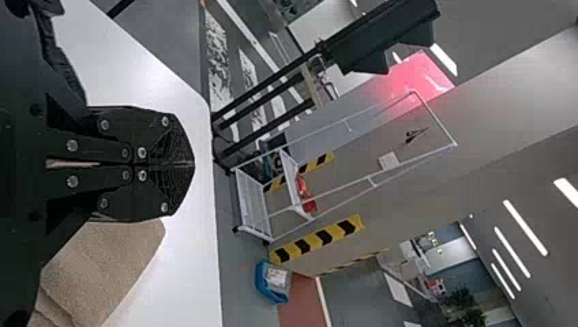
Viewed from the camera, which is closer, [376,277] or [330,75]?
[376,277]

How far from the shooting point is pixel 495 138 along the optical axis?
1904 millimetres

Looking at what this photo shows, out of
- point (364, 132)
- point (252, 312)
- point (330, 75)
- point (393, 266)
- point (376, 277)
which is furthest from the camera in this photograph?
point (330, 75)

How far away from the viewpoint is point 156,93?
66.1 cm

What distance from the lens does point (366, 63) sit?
2082 millimetres

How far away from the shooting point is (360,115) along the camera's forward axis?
8.266ft

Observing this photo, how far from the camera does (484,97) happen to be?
2058 mm

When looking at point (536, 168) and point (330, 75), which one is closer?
point (536, 168)

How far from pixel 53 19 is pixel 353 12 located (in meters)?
10.682

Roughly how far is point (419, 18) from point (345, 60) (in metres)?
0.522

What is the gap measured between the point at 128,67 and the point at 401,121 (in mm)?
2080

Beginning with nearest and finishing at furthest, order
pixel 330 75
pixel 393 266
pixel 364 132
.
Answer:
pixel 364 132, pixel 393 266, pixel 330 75

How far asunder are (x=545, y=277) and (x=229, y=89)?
6.706 meters

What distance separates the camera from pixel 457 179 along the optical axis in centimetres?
192.5

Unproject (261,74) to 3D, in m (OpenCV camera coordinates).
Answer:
(-0.548, -1.490, 5.001)

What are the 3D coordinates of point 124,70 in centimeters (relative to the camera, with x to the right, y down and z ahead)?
(-34.8, -19.0, 60.6)

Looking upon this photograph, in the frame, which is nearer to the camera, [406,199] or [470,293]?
[406,199]

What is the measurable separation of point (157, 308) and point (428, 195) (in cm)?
193.4

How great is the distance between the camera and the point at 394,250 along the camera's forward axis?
6.485 m

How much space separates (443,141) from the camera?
2.069 meters

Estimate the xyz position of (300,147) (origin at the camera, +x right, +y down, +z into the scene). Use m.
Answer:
(0.065, -0.132, 2.713)

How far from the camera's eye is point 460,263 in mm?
12960

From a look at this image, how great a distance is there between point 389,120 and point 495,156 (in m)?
0.788
